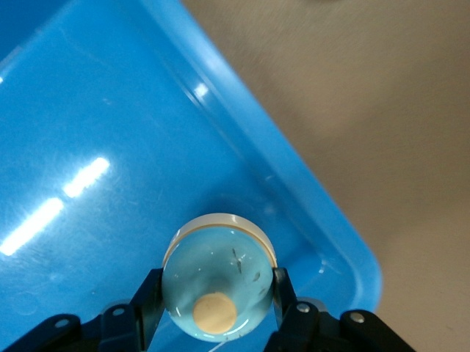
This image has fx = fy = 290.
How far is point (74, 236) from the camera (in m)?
0.17
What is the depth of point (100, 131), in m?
0.16
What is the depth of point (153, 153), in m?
0.16
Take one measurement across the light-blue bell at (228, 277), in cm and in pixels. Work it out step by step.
Actual size ≈ 5.3 cm
Edges: (162, 273), (273, 281)
Apparent size = √((273 - 162)² + (281 - 273)²) = 111 px
